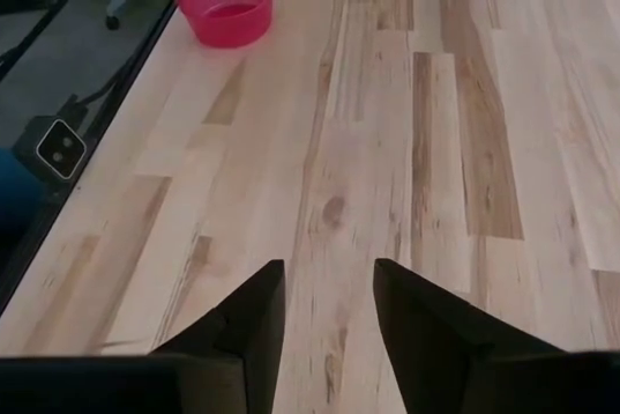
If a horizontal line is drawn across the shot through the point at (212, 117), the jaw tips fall below it.
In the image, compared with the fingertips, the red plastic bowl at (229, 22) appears higher.
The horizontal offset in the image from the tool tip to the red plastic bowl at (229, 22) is 4 in left.
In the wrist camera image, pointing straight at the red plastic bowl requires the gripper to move up.
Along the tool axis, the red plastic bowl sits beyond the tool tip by 15 in.
